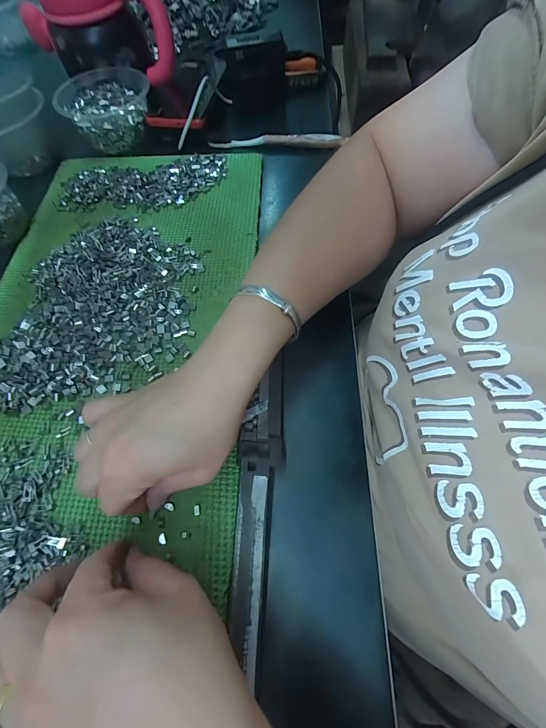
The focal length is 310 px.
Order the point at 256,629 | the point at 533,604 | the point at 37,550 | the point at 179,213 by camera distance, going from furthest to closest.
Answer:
the point at 179,213
the point at 37,550
the point at 256,629
the point at 533,604

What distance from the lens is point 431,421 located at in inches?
5.91

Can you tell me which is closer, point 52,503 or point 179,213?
point 52,503

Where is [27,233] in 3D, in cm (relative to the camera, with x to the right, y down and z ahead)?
(-27.7, -14.8, 34.8)

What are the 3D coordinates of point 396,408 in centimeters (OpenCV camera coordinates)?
(6.7, 2.4, 16.8)

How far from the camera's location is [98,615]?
130 millimetres

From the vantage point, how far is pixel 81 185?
0.366 meters

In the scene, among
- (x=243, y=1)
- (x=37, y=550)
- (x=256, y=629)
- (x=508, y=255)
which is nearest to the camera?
(x=508, y=255)

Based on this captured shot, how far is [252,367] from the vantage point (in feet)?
0.618

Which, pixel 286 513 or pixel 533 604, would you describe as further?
pixel 286 513

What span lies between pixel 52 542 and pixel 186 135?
1.455 feet

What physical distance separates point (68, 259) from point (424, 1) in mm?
509

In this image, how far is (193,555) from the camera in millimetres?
203

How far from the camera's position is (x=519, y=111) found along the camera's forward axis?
162 mm

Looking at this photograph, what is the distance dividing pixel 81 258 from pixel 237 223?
6.30 inches

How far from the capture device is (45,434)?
24.4 centimetres

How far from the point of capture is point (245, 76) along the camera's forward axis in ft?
1.366

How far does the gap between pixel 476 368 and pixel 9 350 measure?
13.57 inches

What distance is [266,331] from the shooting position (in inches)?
7.48

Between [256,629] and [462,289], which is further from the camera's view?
[256,629]

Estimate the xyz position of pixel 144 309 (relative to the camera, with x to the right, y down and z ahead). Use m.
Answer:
(-0.118, -0.051, 0.284)

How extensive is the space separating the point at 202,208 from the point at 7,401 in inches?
10.55

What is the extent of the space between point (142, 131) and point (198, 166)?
10.2cm
